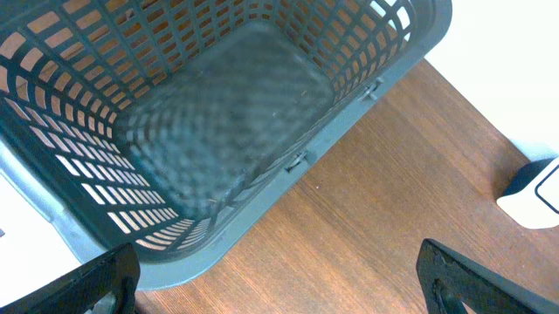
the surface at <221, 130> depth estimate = 50 cm
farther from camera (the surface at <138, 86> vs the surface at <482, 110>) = the surface at <482, 110>
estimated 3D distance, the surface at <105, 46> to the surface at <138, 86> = 11 cm
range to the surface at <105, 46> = 36 cm
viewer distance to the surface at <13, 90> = 27 cm
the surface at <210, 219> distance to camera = 46 cm
